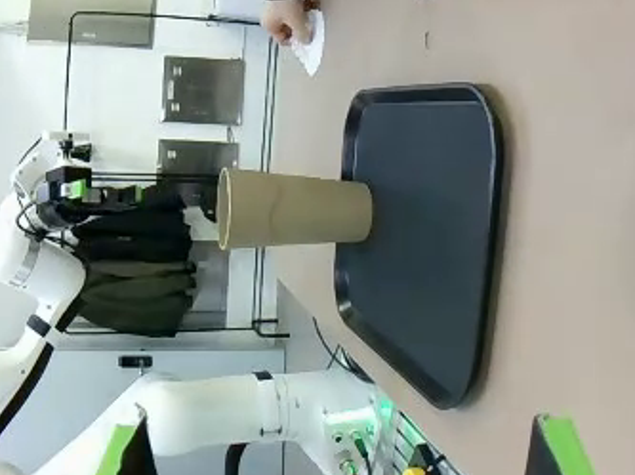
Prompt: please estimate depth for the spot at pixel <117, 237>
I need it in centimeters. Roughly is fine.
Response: 402 cm

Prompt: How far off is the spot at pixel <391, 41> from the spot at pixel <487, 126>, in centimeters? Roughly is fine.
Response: 23 cm

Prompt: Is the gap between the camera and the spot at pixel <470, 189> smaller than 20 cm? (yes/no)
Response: No

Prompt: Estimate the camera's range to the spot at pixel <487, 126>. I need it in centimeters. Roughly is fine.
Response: 51 cm

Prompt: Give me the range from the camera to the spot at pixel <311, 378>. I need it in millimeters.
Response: 1069 mm

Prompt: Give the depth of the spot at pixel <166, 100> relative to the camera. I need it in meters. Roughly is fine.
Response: 4.28 m

